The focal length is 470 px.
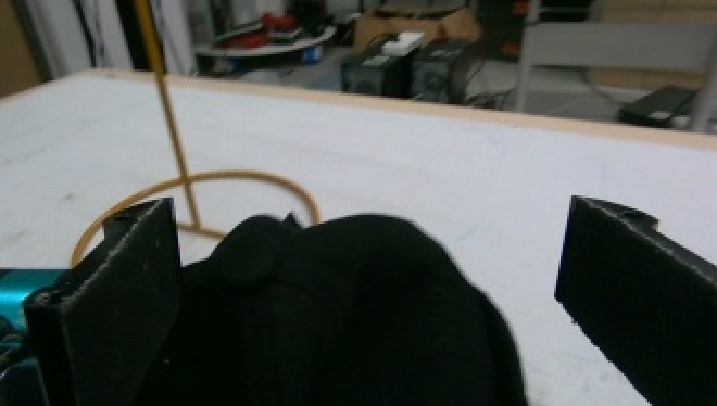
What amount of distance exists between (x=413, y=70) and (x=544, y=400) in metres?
1.707

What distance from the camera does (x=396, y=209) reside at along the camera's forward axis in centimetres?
32.0

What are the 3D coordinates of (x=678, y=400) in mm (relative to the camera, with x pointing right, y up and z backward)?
(48, -30, -75)

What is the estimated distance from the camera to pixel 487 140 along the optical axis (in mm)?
411

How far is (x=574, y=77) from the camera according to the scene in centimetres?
267.0

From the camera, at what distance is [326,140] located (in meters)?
0.422

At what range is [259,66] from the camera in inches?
119.14

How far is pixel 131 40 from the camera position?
1471 millimetres

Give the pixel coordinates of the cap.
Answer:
(337, 344)

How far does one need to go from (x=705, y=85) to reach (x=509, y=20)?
1.221 meters

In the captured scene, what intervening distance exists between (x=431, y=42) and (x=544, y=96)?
802 mm

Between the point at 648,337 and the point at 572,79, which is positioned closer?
the point at 648,337

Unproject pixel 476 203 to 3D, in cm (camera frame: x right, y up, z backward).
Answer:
(7.9, 0.0, -32.6)

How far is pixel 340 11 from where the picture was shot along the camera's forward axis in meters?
3.495

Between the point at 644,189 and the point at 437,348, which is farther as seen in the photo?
the point at 644,189

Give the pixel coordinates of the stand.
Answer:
(164, 107)

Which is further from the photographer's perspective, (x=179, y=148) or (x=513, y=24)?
(x=513, y=24)

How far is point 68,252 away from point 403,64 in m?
1.579

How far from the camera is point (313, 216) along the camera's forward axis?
1.017ft
